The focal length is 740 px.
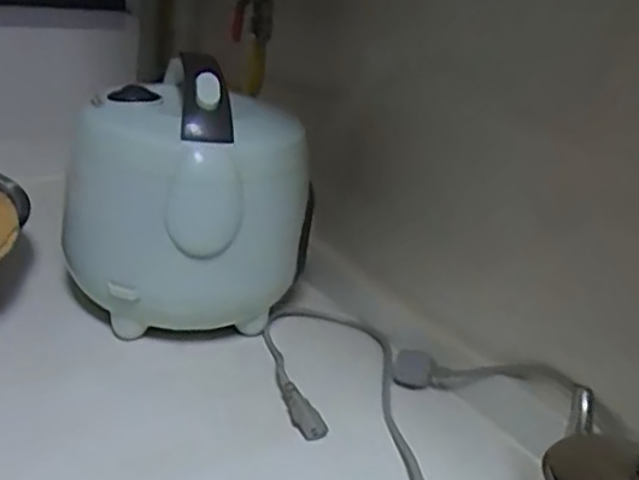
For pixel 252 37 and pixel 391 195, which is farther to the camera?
pixel 391 195

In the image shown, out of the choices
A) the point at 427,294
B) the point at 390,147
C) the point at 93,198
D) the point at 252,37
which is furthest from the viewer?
the point at 427,294

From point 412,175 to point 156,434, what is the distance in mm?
584

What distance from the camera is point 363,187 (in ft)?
3.379

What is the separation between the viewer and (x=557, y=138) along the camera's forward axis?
113.4 cm

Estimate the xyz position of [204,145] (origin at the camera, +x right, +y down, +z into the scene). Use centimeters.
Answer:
(-10.5, -8.5, 66.6)

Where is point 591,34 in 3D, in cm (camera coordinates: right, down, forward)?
(36.6, -27.7, 107.8)

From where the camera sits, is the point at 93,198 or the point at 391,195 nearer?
the point at 93,198

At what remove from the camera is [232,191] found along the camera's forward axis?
670 millimetres

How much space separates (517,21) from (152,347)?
64.3cm

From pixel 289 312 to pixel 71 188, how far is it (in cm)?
28.7

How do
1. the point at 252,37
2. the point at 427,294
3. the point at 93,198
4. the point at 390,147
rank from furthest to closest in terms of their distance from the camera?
the point at 427,294 → the point at 390,147 → the point at 252,37 → the point at 93,198

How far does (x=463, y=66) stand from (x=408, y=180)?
162 mm

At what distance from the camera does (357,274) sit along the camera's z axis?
1.100 m

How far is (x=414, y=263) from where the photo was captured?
111.7cm

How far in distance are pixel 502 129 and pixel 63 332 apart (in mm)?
674

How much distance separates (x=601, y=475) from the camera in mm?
476

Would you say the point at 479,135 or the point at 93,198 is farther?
the point at 479,135

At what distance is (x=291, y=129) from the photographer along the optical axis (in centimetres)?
74.1

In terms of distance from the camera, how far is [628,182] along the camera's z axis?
119.8 centimetres

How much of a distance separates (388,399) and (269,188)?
0.230 metres

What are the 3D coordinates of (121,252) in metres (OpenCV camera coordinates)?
(-0.198, 0.012, 0.720)

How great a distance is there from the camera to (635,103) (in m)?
1.155
